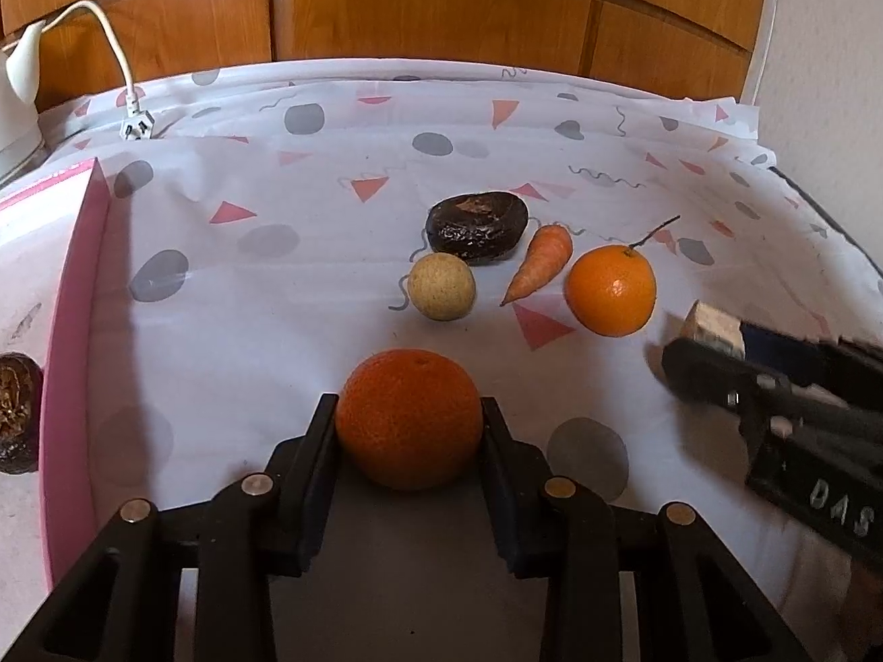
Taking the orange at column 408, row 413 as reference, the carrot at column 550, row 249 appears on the right side in the photo.
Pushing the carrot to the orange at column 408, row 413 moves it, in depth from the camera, closer
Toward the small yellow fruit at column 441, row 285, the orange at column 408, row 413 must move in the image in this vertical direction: up.
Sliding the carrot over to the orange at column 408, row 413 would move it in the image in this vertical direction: down.
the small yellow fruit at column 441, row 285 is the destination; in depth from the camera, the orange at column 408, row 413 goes farther
